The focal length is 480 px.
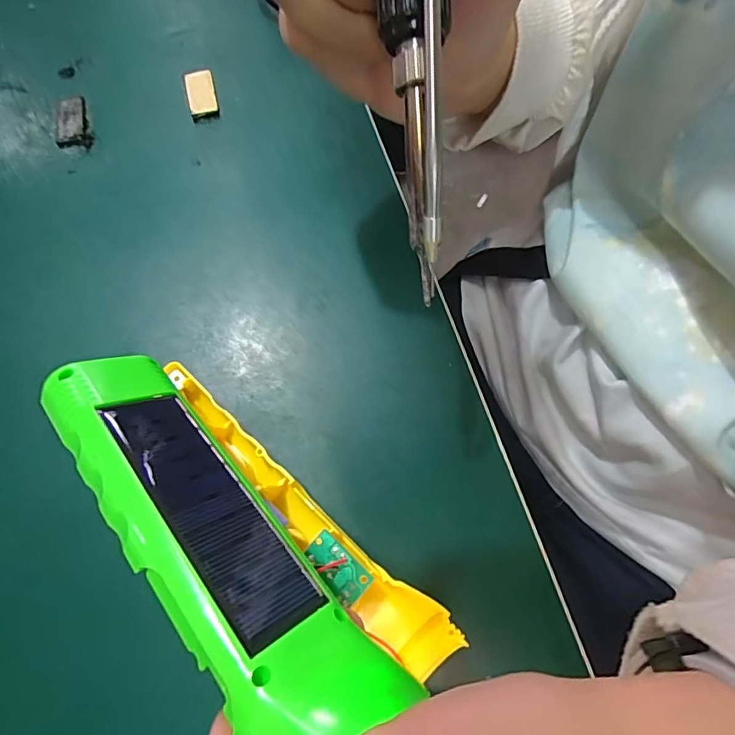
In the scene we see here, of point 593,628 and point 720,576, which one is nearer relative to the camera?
point 720,576

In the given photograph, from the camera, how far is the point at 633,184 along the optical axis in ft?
0.882

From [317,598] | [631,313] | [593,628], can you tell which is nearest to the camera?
[317,598]

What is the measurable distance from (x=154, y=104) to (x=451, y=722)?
1.033 ft

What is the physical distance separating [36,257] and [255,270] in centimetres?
11.7

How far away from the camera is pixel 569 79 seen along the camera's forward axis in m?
0.243

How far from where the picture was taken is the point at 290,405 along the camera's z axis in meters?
0.222

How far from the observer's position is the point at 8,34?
28.5cm

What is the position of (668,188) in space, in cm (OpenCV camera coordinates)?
(14.4, -8.6, 23.2)

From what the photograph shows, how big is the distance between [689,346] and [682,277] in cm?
3.6

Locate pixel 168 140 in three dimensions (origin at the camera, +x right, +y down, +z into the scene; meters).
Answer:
(-0.110, -0.125, 0.268)

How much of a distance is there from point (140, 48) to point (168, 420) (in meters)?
0.249

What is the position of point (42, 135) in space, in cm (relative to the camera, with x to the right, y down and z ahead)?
(-17.9, -12.8, 26.7)

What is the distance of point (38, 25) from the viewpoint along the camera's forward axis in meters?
0.290

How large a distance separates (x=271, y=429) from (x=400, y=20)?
15.9 centimetres

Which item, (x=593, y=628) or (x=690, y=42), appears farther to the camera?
(x=593, y=628)

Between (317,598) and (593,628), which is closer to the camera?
(317,598)

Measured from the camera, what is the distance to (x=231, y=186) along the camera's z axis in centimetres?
25.9

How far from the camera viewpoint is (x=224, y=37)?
293 millimetres

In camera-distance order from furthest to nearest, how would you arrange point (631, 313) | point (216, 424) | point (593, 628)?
point (593, 628) → point (631, 313) → point (216, 424)

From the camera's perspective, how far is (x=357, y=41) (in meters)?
0.147

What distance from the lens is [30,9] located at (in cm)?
29.2

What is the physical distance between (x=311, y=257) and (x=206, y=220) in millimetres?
60
